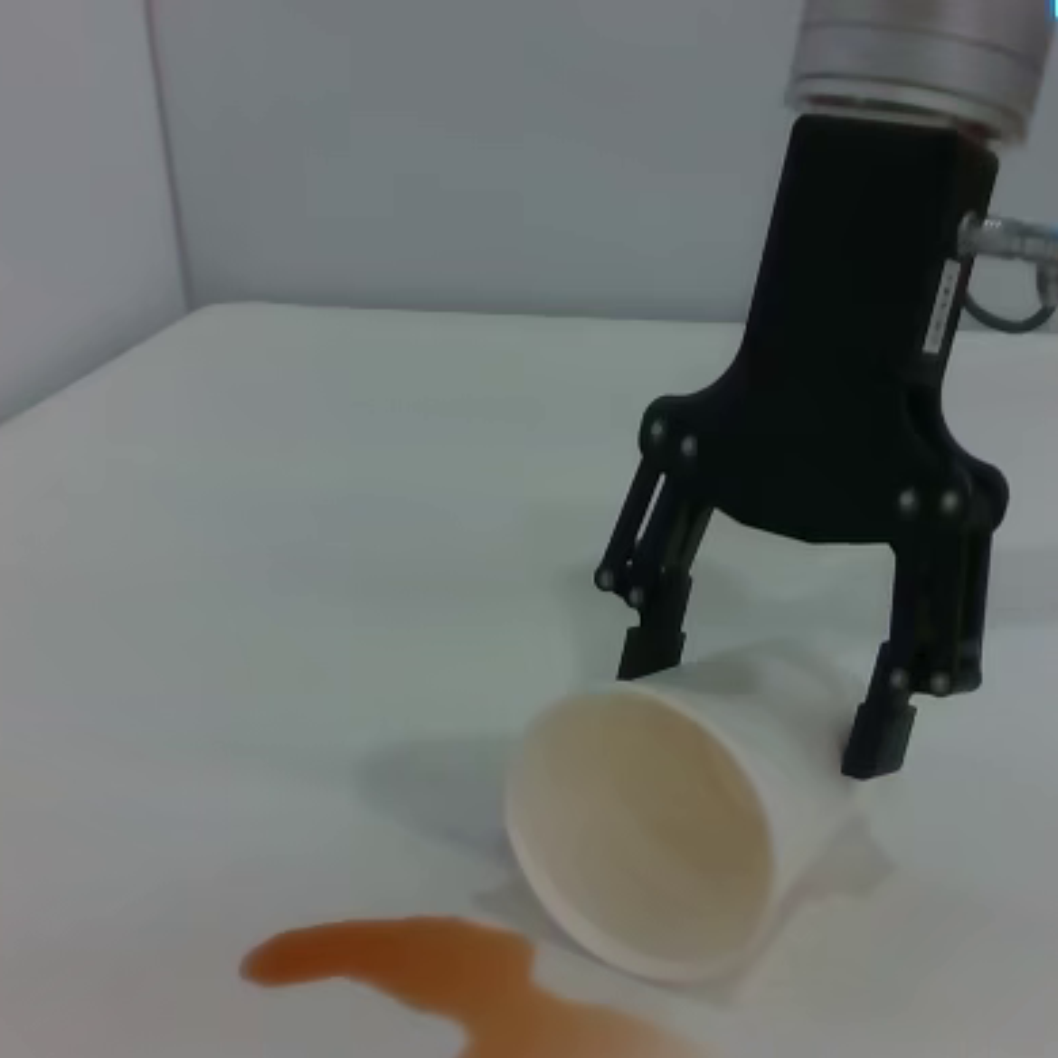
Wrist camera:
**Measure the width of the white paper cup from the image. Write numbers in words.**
nine centimetres

